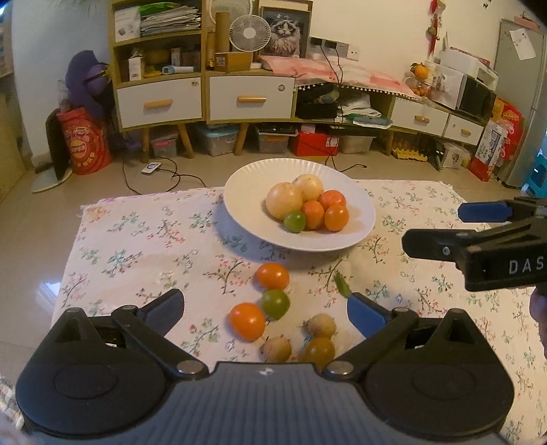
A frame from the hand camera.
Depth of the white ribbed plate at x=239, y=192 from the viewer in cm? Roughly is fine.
35
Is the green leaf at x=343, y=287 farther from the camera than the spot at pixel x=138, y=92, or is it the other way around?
spot at pixel x=138, y=92
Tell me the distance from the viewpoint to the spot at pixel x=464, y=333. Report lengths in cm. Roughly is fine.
7
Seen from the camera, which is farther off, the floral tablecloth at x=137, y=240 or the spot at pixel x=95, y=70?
spot at pixel x=95, y=70
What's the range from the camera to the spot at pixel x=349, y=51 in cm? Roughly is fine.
108
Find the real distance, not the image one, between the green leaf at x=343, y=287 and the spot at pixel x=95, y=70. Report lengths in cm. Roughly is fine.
120
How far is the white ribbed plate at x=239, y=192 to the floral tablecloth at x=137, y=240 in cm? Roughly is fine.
16
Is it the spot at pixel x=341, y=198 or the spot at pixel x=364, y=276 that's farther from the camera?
spot at pixel x=341, y=198
